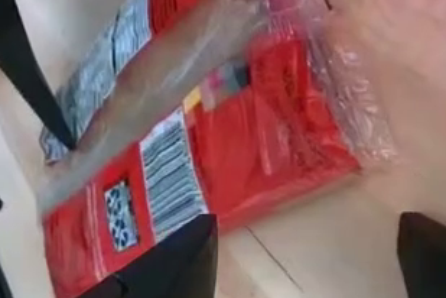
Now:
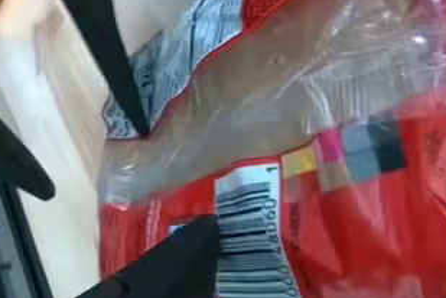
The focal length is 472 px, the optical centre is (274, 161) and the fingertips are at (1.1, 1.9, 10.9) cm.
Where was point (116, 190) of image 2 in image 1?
[56, 194]
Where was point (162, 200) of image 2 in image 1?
[96, 180]
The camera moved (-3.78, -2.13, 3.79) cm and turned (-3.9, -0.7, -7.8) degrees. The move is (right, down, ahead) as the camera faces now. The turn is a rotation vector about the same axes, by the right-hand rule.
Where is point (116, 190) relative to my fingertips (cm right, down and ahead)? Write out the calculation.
In image 1: (56, 194)
Lens distortion: small
With the camera's turn undone = (56, 194) rotated by (3.9, 0.7, 7.8) degrees = (63, 133)
Shift in y = 133 - 190 = -57 px
Pixels from centre = 133 - 161 = -28 px
Depth = (focal length * move down - pixels from centre * move ahead) / shift = (472 * (-2.13) - (-28) * 3.79) / (-57) = (-1005.36 - (-106.12)) / (-57) = -899.24 / (-57) = 15.8 cm
Right of the camera = (x - centre x) * depth / focal length = (116 - 274) * 15.8 / 472 = -5.3 cm
Down from the camera = (y - centre y) * depth / focal length = (190 - 161) * 15.8 / 472 = 1.0 cm
From the fingertips = (right, down, depth) - fingertips = (-5.3, 1.0, 15.8) - (1.1, 1.9, 10.9) = (-6.4, -0.9, 4.9) cm
Between the fingers? no
